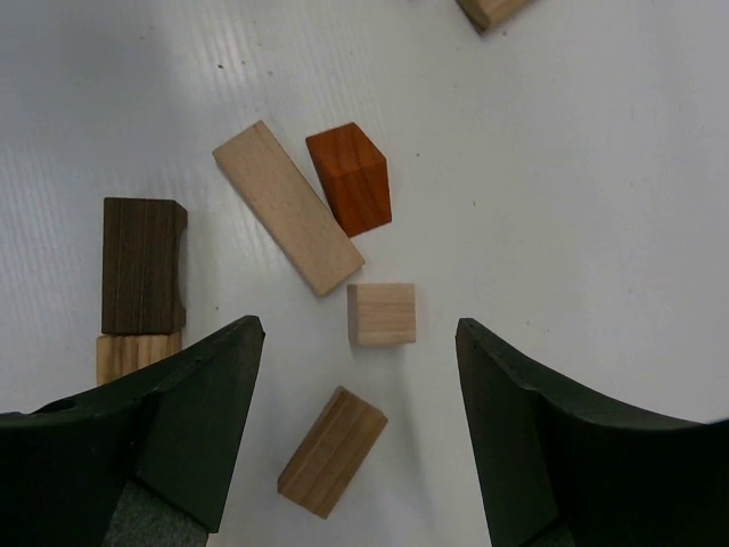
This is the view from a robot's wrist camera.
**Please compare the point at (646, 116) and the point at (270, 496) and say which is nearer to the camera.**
point at (270, 496)

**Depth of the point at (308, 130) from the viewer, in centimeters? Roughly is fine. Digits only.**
24

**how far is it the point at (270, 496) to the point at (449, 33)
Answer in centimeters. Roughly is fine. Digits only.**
28

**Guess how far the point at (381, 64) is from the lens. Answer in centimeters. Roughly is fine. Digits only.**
25

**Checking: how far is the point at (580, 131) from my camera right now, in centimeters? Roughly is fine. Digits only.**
28

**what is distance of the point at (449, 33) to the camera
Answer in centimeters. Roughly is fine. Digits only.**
26

